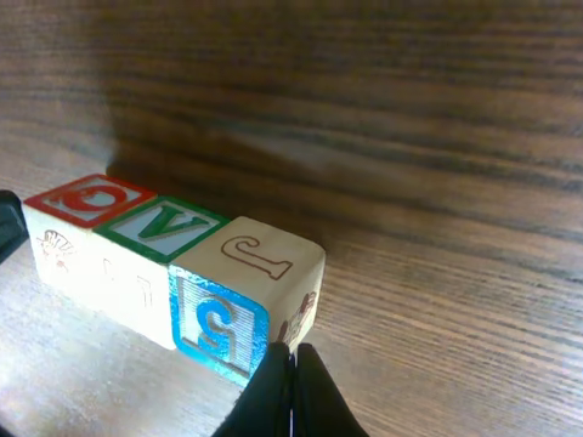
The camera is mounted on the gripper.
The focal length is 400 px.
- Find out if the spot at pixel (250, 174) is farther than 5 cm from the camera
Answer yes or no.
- yes
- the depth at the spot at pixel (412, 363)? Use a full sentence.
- Relative to the camera, the spot at pixel (412, 363) sits at a depth of 11.1 cm.
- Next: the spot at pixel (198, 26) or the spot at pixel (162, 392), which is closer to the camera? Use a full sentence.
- For the spot at pixel (198, 26) versus the spot at pixel (162, 392), closer to the camera is the spot at pixel (198, 26).
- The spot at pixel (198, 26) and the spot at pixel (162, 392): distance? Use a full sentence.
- The distance of the spot at pixel (198, 26) from the spot at pixel (162, 392) is about 16.6 cm.
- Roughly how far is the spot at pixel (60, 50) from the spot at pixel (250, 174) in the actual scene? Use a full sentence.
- The spot at pixel (60, 50) and the spot at pixel (250, 174) sit about 8.3 cm from each other.
